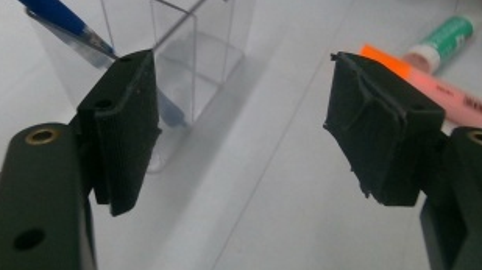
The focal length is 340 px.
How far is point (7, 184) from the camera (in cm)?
6.3
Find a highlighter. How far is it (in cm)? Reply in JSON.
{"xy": [470, 111], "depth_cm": 23.9}
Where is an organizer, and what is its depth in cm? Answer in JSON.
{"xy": [158, 17], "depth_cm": 17.0}
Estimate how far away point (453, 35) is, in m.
0.271
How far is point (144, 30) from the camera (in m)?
0.188
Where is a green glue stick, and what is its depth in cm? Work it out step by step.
Location: (439, 46)
Endpoints: (437, 28), (455, 50)
Span in pixels = sqrt((455 - 437)^2 + (50 - 28)^2) = 28 px
Real span ≈ 2.2 cm
Distance from the camera = focal length * real span / span in pixels = 340 * 2.2 / 28 = 26.7 cm
